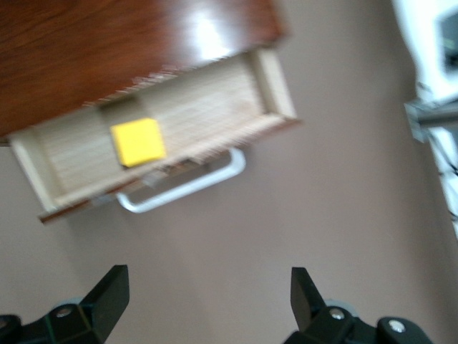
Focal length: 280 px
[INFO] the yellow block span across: 5.4 centimetres
